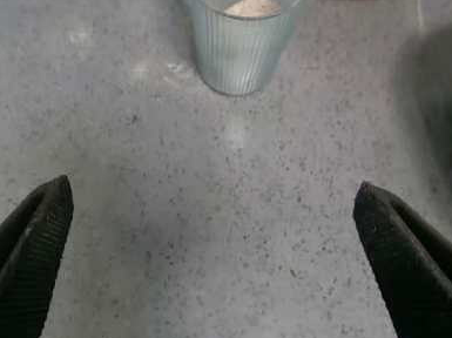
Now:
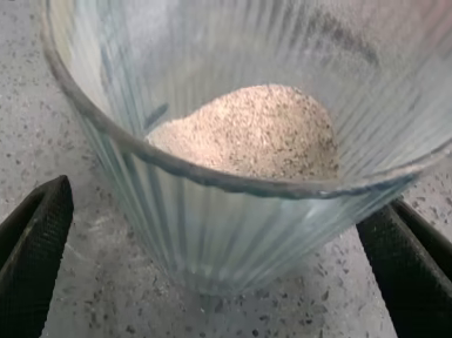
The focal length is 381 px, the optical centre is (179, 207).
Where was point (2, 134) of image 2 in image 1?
[128, 26]
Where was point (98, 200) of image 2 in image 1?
[178, 57]
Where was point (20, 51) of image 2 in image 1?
out of view
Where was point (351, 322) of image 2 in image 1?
[293, 108]
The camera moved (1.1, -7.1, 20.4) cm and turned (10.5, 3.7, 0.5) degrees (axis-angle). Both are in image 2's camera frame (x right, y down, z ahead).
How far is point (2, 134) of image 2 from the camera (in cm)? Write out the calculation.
Same point in image 1: (128, 26)
Lens distortion: small
With the camera's turn undone = (128, 26) rotated by (-10.5, -3.7, -0.5) degrees = (106, 105)
Disparity in x = 106 - 2 = 104 px
Pixels from centre = 106 - 179 = -73 px
Depth = (focal length · move right - pixels from centre · move ahead) / disparity = (381 · 1.1 - (-73) · 20.4) / 104 = (419.1 - (-1489.2)) / 104 = 1908.3 / 104 = 18.3 cm
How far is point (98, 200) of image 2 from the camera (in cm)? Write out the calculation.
Same point in image 1: (178, 57)
Lens distortion: small
With the camera's turn undone = (178, 57) rotated by (-10.5, -3.7, -0.5) degrees = (153, 133)
Disparity in y = 133 - 200 = -67 px
Pixels from centre = 133 - 207 = -74 px
Depth = (focal length · move down - pixels from centre · move ahead) / disparity = (381 · (-7.1) - (-74) · 20.4) / (-67) = (-2705.1 - (-1509.6)) / (-67) = -1195.5 / (-67) = 17.8 cm
